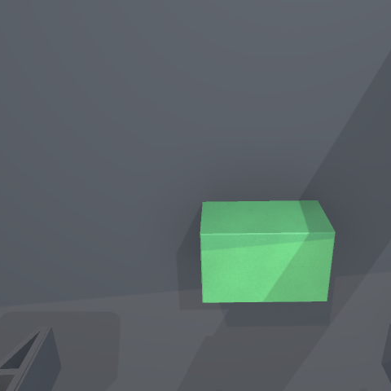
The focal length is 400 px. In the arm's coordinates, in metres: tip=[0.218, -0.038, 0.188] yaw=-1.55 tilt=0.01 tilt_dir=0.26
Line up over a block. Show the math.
Block: at (266, 251)
Spot straight below the gripper: (219, 179)
Error right in the image ~ 0.023 m
Error up in the image ~ -0.022 m
Image right, in the arm's axes = (cos(yaw), sin(yaw)) = (cos(-1.55), sin(-1.55)) = (0.021, -1.000)
Image up, in the arm's axes = (-sin(yaw), cos(yaw)) = (1.000, 0.021)
Move = error right * image right + error up * image up = 0.023 * (0.021, -1.000) + (-0.022) * (1.000, 0.021) = (-0.022, -0.023) m
Goal = tip + move = (0.218, -0.038) + (-0.022, -0.023) = (0.196, -0.061) m
Distance to move = sqrt((-0.022)**2 + (-0.023)**2) = 0.032 m
Already lined up (within 0.02 m)? 0.032 >= 0.02, so no
